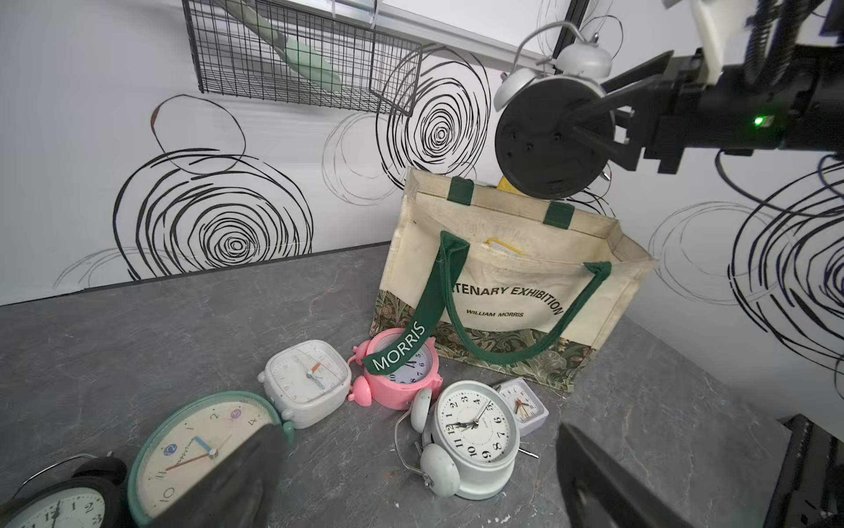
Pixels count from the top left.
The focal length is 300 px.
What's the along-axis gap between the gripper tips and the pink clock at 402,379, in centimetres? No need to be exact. 23 centimetres
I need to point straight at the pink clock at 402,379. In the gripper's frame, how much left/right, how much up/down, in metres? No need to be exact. 0.02 metres left, then 0.22 metres down
